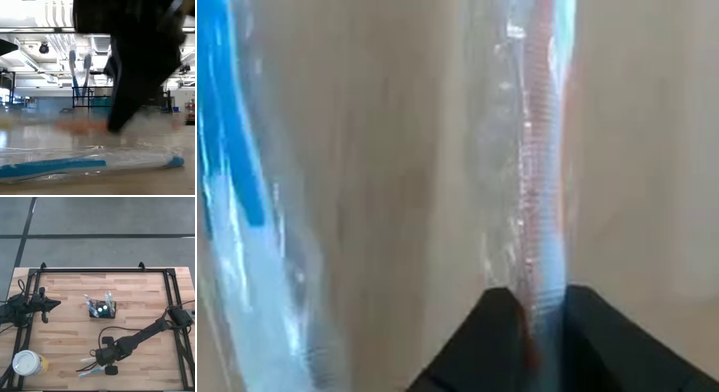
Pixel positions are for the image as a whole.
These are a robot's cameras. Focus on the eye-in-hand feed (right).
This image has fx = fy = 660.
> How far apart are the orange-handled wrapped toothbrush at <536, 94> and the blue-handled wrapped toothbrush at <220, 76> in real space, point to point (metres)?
0.057 m
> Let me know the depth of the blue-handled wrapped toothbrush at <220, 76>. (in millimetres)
122 mm
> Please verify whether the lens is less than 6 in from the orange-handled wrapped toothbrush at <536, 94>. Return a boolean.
true
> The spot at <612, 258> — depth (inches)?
4.7 in
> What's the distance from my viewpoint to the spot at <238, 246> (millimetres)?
120 mm
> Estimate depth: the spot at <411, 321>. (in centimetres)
11.9 cm
